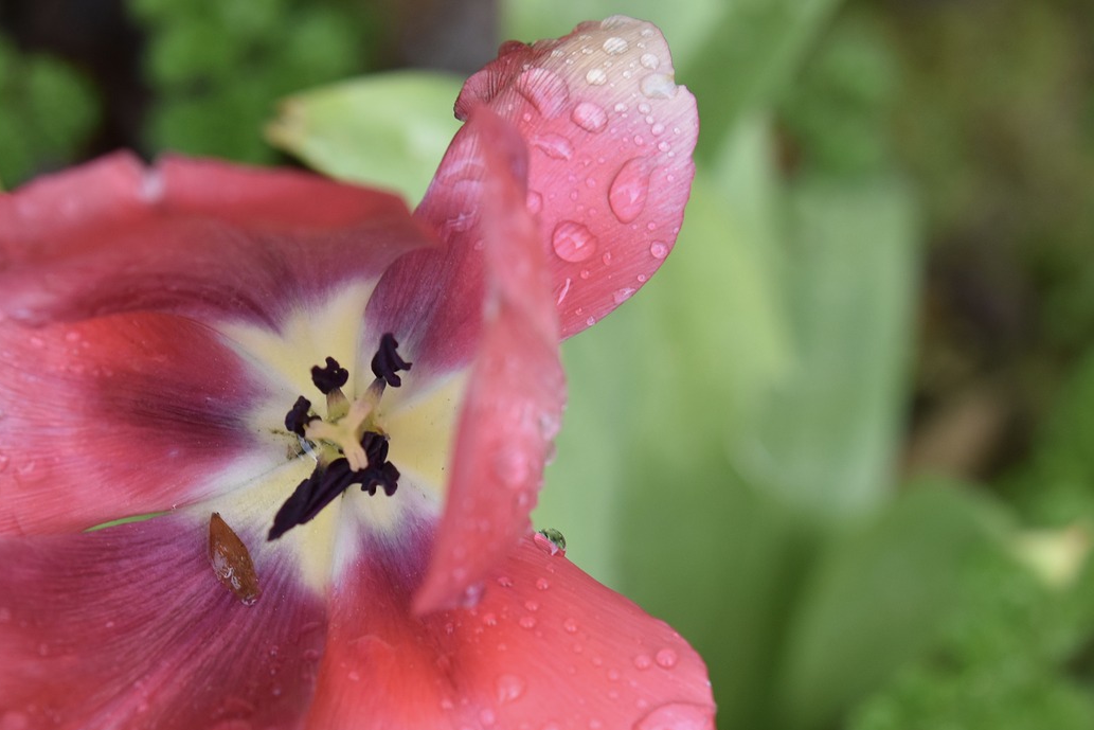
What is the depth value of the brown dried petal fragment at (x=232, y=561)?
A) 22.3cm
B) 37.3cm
A
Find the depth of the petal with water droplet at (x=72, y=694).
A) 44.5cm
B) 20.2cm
B
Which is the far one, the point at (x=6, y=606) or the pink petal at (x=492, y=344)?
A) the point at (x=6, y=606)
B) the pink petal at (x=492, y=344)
A
